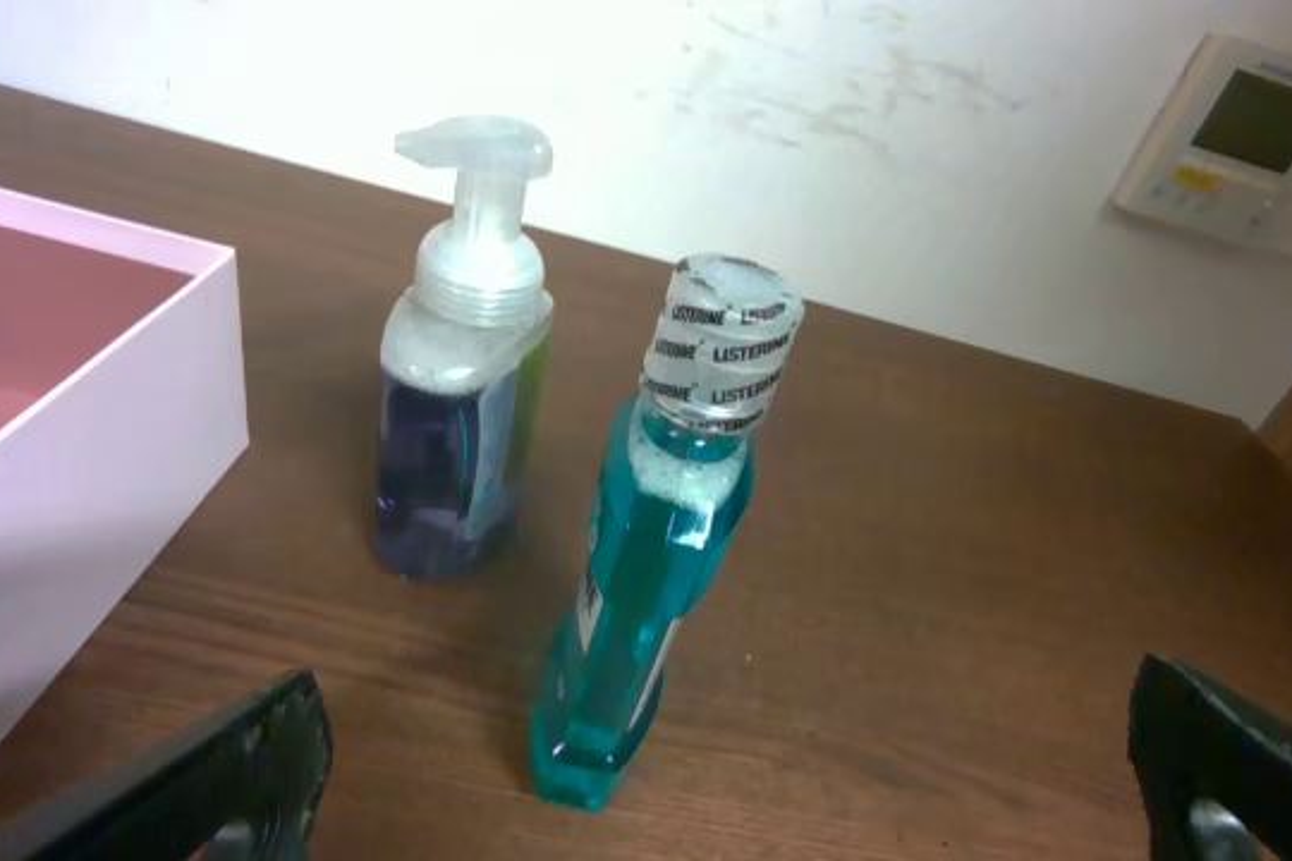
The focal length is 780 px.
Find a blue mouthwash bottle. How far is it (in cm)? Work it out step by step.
Location: (675, 474)
Opposite edges: (591, 514), (722, 552)
Apparent size = sqrt((722 - 591)**2 + (552 - 514)**2) = 136 px
Real size ~ 3.5 cm
Distance = focal length * real size / apparent size = 780 * 3.5 / 136 = 20.1 cm
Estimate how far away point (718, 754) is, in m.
0.279
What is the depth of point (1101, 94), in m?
0.545
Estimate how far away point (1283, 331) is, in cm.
65.2
